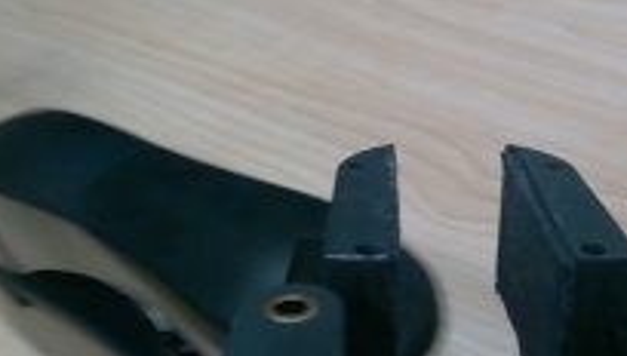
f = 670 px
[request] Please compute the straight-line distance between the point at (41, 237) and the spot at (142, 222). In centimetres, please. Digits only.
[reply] 5.2
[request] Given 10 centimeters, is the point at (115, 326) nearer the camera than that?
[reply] No
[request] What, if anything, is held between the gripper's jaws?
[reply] Nothing is held between the jaws, as the gap between them is empty.
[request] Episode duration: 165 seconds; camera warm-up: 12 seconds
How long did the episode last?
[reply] The episode lasted 165 seconds.
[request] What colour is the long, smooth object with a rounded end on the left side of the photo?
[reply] It is black or very dark.
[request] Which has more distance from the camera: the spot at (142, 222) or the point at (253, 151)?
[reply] point at (253, 151)
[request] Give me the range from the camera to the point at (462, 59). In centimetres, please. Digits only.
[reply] 31.7
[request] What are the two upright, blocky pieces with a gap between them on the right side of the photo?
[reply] They are the jaws of the gripper.
